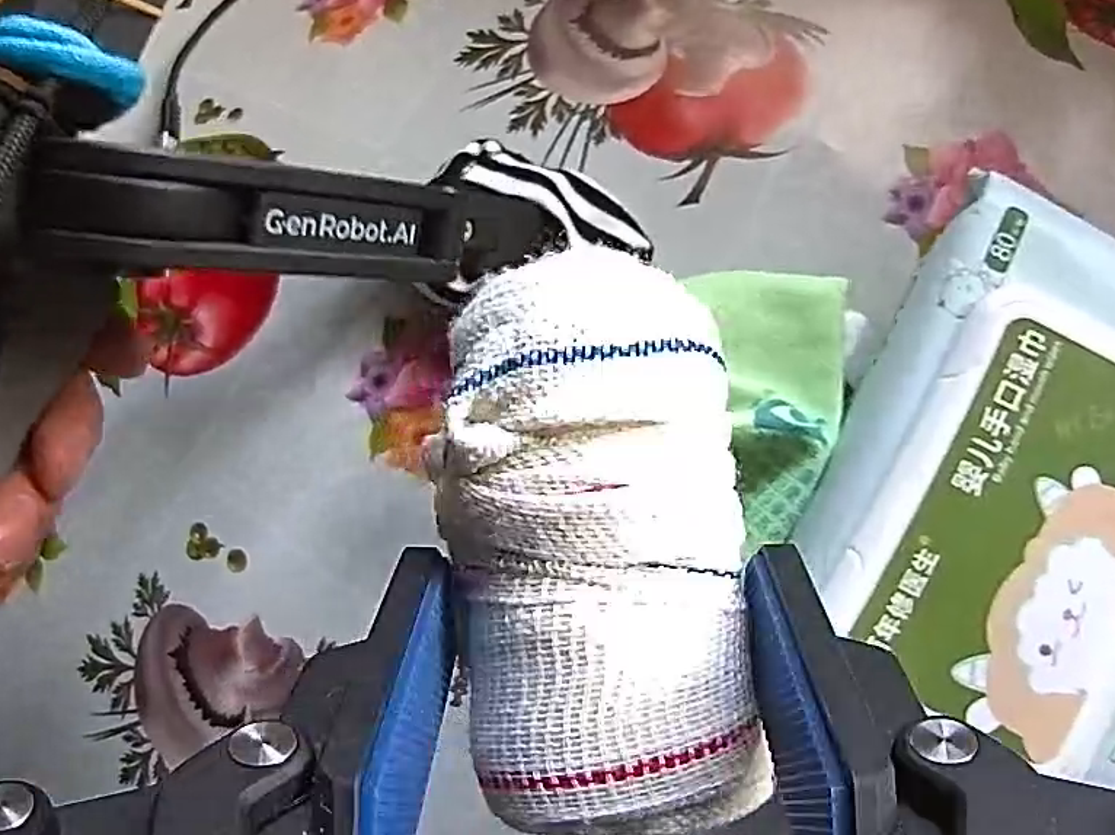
A gripper closing on the white woven cloth needs an opening of about 3.8cm.
